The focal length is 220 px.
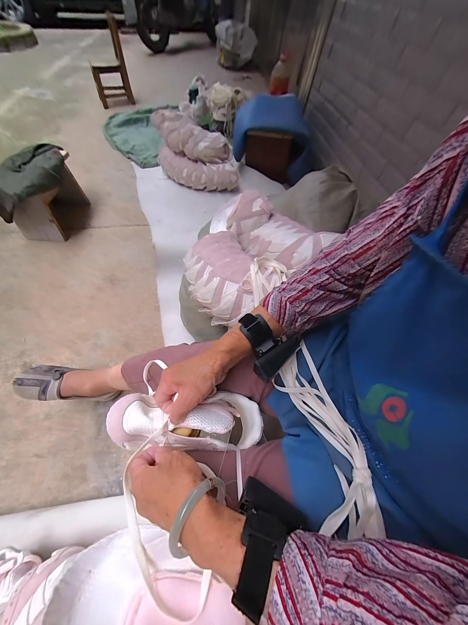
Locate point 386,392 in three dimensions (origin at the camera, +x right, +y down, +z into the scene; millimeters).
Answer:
(163, 86, 238)

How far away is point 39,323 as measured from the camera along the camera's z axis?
80.1 centimetres

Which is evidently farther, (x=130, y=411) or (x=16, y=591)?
(x=16, y=591)

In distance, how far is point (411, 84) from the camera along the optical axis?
2.438ft

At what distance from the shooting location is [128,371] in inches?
19.86

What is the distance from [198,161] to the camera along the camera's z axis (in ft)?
4.04

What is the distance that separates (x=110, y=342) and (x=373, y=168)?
1220mm

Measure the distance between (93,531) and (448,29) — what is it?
1.58 meters

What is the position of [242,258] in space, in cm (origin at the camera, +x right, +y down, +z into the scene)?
(1.8, -11.4, 47.2)

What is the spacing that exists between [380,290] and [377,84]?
1.18m

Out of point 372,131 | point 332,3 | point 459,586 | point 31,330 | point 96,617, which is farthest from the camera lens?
point 332,3

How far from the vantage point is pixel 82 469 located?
569mm

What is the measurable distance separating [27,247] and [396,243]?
1387 millimetres

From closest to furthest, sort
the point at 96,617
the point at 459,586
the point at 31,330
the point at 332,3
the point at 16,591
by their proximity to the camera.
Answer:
the point at 459,586 → the point at 96,617 → the point at 16,591 → the point at 31,330 → the point at 332,3

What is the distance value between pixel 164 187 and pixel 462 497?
1.55m

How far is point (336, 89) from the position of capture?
3.973ft

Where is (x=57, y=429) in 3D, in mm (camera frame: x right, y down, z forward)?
(-487, 323, 613)

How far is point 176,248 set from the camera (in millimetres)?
1050

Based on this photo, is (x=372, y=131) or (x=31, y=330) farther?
(x=372, y=131)

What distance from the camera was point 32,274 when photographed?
0.92 meters

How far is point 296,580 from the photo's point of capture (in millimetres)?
159

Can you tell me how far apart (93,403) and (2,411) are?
0.25 metres

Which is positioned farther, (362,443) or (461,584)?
(362,443)
